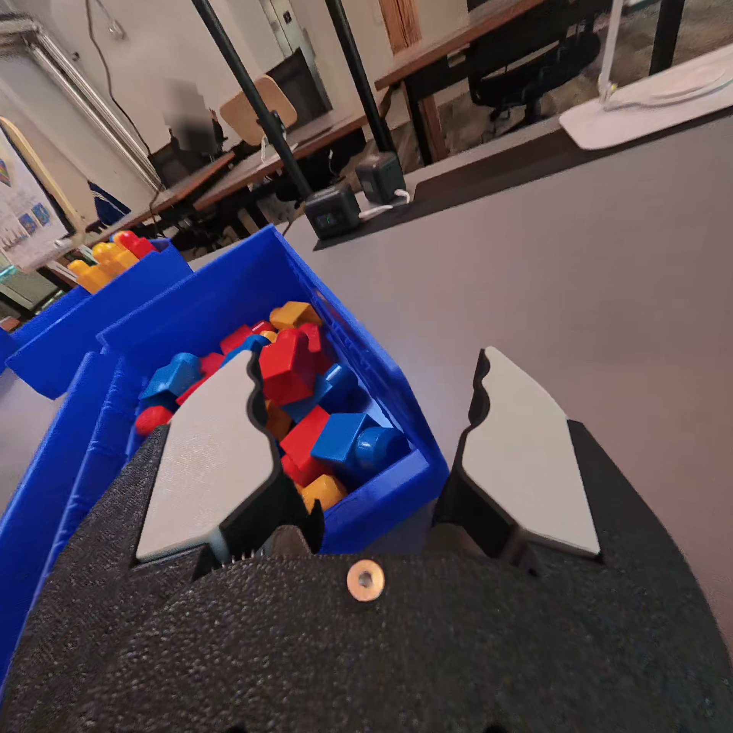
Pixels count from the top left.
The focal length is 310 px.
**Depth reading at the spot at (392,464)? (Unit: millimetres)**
149

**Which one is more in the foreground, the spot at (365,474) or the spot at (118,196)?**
spot at (365,474)

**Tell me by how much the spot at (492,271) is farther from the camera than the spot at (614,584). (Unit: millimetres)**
238

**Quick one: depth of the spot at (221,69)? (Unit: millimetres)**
3719

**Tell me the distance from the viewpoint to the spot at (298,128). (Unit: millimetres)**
2162

